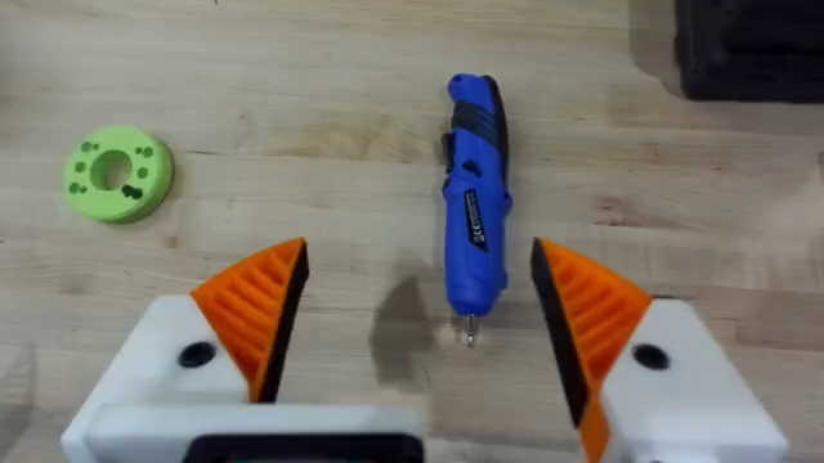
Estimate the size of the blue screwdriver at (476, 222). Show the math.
True size: about 20.5 cm
Endpoints: (475, 76), (478, 320)
Size in the image = sqrt((478 - 475)^2 + (320 - 76)^2) = 244 px
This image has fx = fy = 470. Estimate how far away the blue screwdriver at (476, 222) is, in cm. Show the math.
Depth = focal length * true size / size in the image = 470 * 20.5 / 244 = 39.5 cm
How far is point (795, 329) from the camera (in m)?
0.381
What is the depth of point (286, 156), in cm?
43.1
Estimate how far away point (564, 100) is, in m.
0.433
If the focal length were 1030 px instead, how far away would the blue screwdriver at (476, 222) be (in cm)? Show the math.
Depth = focal length * true size / size in the image = 1030 * 20.5 / 244 = 86.5 cm
